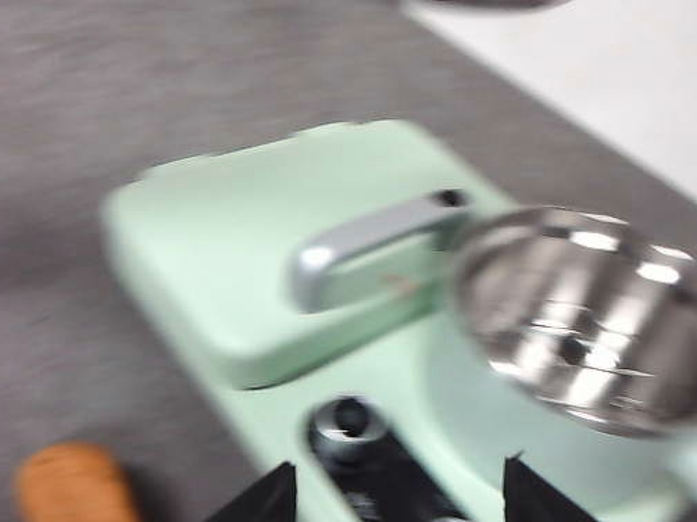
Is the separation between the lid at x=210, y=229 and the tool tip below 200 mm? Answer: Nope.
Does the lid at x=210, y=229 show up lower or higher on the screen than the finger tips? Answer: Higher.
